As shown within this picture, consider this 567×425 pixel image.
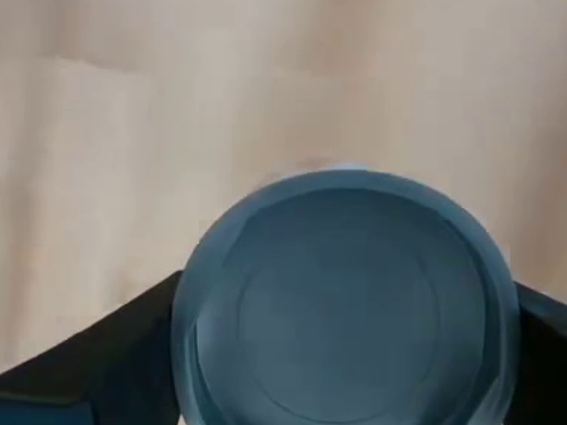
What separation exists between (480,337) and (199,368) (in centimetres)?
5.4

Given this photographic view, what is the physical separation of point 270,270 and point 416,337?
3.1cm

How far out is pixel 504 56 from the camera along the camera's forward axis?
23.0cm

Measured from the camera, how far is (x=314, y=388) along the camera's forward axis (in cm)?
9.5

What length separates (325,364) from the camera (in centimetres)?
9.5

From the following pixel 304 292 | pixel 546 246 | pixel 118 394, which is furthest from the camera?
pixel 546 246

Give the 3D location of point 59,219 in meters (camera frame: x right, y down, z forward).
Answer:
(-0.111, 0.003, 0.243)

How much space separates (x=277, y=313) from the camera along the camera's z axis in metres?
0.09

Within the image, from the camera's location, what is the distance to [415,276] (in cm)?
9.3

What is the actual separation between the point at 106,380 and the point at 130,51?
19.4 centimetres

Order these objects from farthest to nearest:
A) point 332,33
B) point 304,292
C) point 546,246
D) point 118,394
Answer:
point 546,246 → point 332,33 → point 304,292 → point 118,394

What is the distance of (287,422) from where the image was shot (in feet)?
0.31

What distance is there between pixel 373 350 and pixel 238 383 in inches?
1.04

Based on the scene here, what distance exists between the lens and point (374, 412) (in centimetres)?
9.6

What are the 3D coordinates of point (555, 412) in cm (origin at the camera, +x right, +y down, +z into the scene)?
(4.4, 3.2, 7.8)

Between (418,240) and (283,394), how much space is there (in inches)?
1.55

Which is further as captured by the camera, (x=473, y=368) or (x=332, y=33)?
(x=332, y=33)

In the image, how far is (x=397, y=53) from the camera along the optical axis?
228mm

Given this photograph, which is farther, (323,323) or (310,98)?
(310,98)

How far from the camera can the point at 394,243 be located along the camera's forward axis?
0.09 m

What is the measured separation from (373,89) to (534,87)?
79 millimetres

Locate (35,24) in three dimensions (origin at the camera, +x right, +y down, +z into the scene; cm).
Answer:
(-11.2, -8.5, 22.0)
